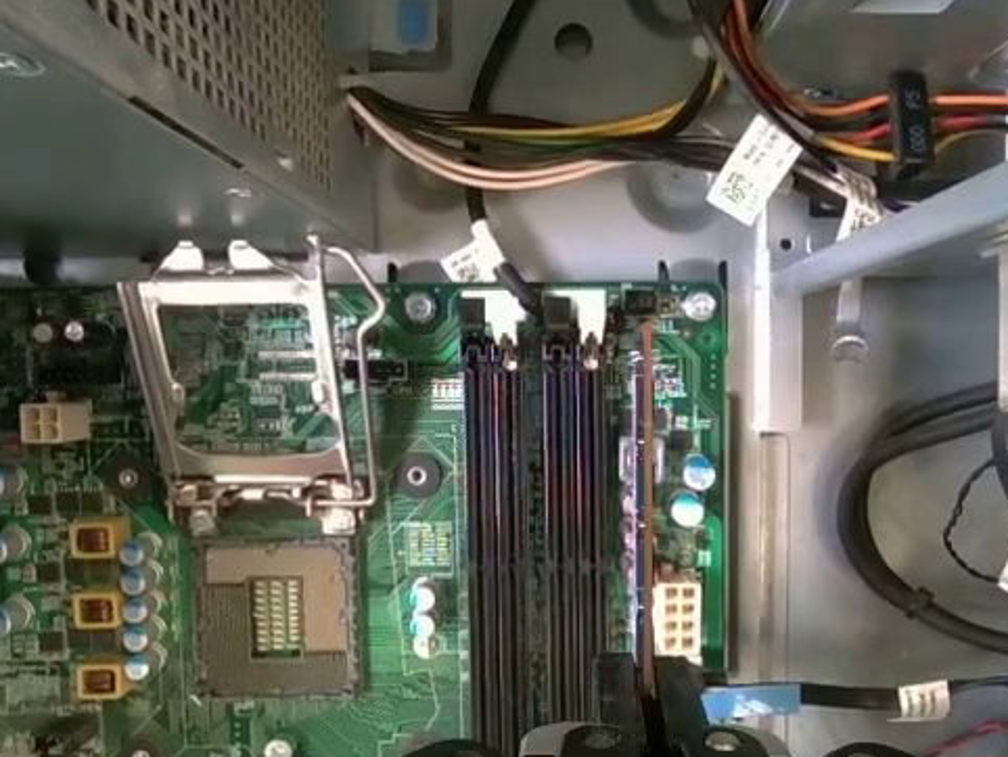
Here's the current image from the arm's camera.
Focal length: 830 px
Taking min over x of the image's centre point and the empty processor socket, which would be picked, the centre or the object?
the object
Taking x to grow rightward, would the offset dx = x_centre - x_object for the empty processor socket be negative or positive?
positive
